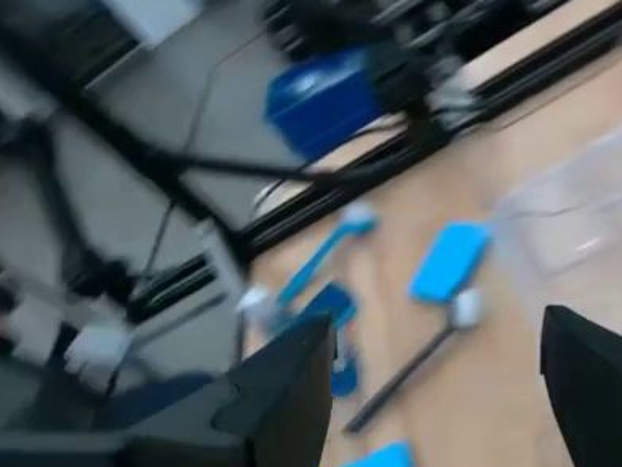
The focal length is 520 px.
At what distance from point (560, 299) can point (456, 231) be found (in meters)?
0.16

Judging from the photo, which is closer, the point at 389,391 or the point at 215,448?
the point at 215,448

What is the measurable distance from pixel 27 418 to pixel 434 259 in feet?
3.91

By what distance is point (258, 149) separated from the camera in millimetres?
3165

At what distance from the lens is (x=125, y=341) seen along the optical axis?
4.100 ft

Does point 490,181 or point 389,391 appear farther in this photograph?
point 490,181

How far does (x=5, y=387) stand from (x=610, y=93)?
4.703ft

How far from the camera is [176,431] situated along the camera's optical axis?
0.06 metres

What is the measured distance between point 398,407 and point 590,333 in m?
0.48

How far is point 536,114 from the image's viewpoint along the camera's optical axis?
689mm

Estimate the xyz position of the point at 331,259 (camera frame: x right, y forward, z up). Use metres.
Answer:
(0.033, 0.767, -0.039)

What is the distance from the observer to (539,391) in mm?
445

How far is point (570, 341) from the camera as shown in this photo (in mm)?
84

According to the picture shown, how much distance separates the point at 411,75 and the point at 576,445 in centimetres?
66.9

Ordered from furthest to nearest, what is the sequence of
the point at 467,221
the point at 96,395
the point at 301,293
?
1. the point at 96,395
2. the point at 301,293
3. the point at 467,221

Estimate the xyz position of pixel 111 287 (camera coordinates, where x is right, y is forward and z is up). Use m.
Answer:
(-0.340, 0.948, -0.093)

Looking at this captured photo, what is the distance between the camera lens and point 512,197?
0.62 m

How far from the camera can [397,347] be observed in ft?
1.92

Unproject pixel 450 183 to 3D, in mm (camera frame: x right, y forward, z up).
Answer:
(197, 709, 71)

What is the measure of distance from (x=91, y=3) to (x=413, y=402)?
5.92 m

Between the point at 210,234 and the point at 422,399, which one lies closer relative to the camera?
the point at 422,399

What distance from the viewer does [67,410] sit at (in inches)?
56.05

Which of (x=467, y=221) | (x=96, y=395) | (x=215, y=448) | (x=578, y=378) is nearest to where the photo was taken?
(x=215, y=448)
